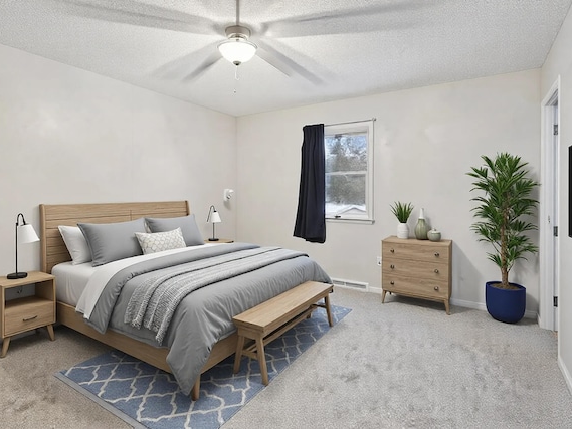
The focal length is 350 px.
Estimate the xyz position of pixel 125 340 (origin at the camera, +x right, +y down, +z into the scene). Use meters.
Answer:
(-1.17, 0.91, 2.54)

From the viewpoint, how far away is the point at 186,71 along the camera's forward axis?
3.61 metres

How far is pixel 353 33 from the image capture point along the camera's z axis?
2.76m

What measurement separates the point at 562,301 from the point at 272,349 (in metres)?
2.15

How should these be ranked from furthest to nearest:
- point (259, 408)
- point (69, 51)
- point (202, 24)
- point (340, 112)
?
point (340, 112) → point (69, 51) → point (202, 24) → point (259, 408)

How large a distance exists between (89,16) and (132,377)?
258 cm

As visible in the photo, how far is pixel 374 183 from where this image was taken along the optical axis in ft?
14.7

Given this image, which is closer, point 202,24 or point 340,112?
point 202,24

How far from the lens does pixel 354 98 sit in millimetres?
4590

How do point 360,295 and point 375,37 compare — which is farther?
point 360,295

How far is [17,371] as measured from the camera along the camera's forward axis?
2511mm

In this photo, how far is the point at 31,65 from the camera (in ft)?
10.4

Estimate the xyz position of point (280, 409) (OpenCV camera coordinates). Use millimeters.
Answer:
(-30, 1152, 2068)

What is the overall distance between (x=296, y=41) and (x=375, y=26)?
0.65 meters

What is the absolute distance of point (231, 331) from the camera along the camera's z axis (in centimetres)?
240

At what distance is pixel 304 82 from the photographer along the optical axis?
3962 millimetres

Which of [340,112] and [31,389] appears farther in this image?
[340,112]

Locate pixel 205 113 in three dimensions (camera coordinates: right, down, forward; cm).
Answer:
(-115, -146, 502)

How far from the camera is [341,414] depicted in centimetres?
202

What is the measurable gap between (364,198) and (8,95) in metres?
3.89

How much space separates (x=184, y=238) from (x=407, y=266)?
252cm

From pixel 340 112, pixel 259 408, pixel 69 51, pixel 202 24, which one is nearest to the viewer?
pixel 259 408

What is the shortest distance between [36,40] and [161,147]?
1684 millimetres
